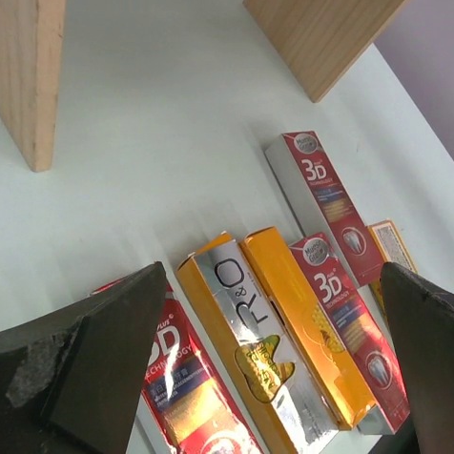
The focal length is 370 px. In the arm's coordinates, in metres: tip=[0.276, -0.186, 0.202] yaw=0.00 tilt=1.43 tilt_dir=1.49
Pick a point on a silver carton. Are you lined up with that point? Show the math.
Silver carton: at (254, 340)
Spot straight below the gripper: (167, 349)
Offset right in the image ≈ 0.069 m
Offset up in the image ≈ 0.015 m
Image right, in the arm's axes = (cos(yaw), sin(yaw)) = (cos(0.00), sin(0.00)) = (1.000, 0.000)
Image up, in the arm's axes = (-sin(yaw), cos(yaw)) = (0.000, 1.000)
Move = offset right × image right + offset up × image up = 0.069 × (1.000, 0.000) + 0.015 × (0.000, 1.000) = (0.069, 0.015) m
Goal = tip + move = (0.276, -0.186) + (0.069, 0.015) = (0.345, -0.171) m
Distance to move = √(0.069² + 0.015²) = 0.071 m
Lined up (within 0.02 m)? 0.071 ≥ 0.02, so no
